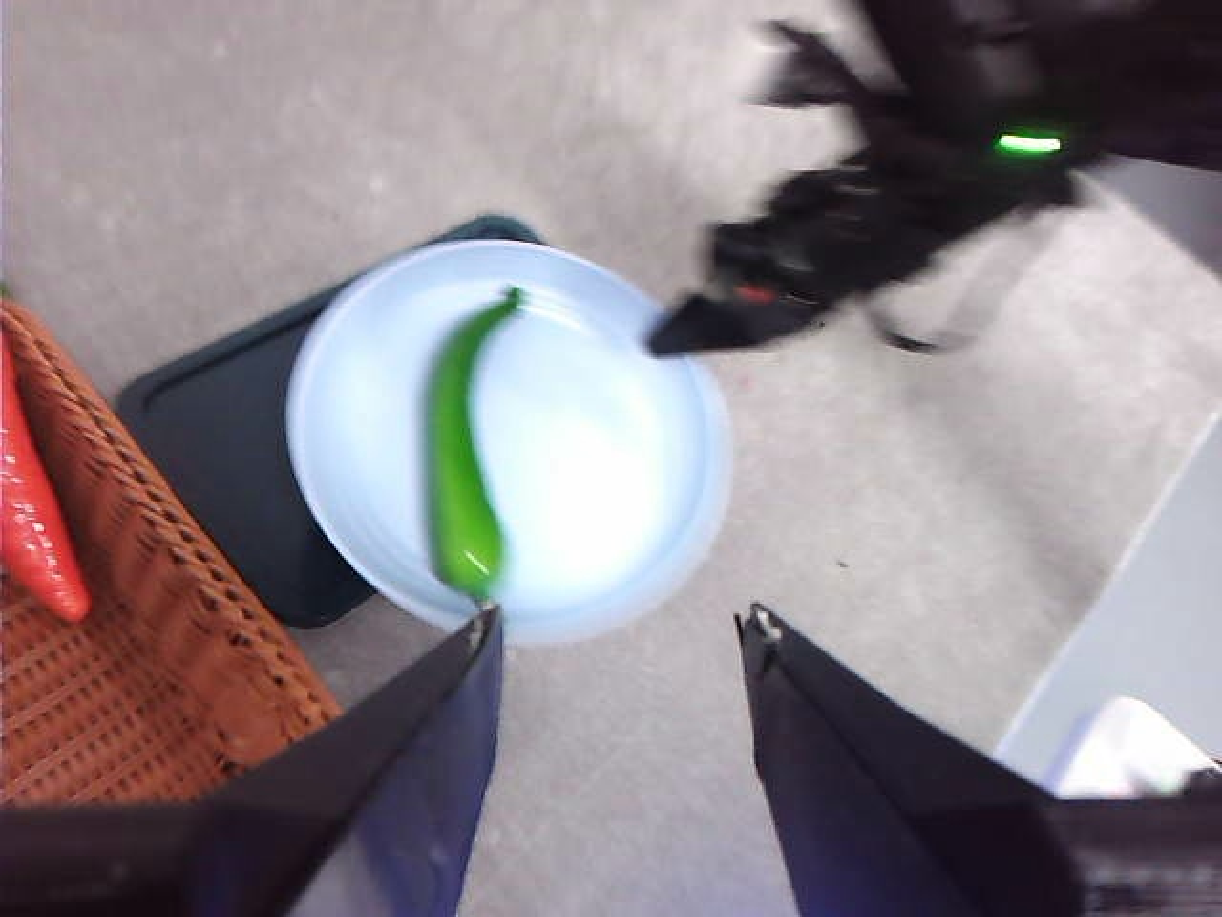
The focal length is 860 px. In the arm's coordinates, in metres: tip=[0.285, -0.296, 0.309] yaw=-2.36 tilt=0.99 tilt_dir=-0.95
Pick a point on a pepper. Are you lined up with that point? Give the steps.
Pepper: at (459, 459)
Spot straight below the gripper: (461, 911)
Offset right in the picture ≈ -0.027 m
Offset up in the picture ≈ 0.158 m
Picture right, in the arm's axes = (cos(yaw), sin(yaw)) = (cos(-2.36), sin(-2.36)) = (-0.710, -0.704)
Picture up, in the arm's axes = (-sin(yaw), cos(yaw)) = (0.704, -0.710)
Move = offset right × picture right + offset up × picture up = -0.027 × (-0.710, -0.704) + 0.158 × (0.704, -0.710) = (0.130, -0.093) m
New position = tip + move = (0.285, -0.296) + (0.130, -0.093) = (0.415, -0.389) m
Distance to move = √(0.130² + (-0.093)²) = 0.160 m
Lined up (within 0.02 m)? 0.160 ≥ 0.02, so no
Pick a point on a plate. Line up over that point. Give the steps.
Plate: at (611, 478)
Spot straight below the gripper: (461, 911)
Offset right in the picture ≈ 0.045 m
Offset up in the picture ≈ 0.173 m
Picture right, in the arm's axes = (cos(yaw), sin(yaw)) = (cos(-2.36), sin(-2.36)) = (-0.710, -0.704)
Picture up, in the arm's axes = (-sin(yaw), cos(yaw)) = (0.704, -0.710)
Move = offset right × picture right + offset up × picture up = 0.045 × (-0.710, -0.704) + 0.173 × (0.704, -0.710) = (0.090, -0.155) m
New position = tip + move = (0.285, -0.296) + (0.090, -0.155) = (0.375, -0.451) m
Distance to move = √(0.090² + (-0.155)²) = 0.179 m
Lined up to begin with (within 0.02 m)? 0.179 ≥ 0.02, so no
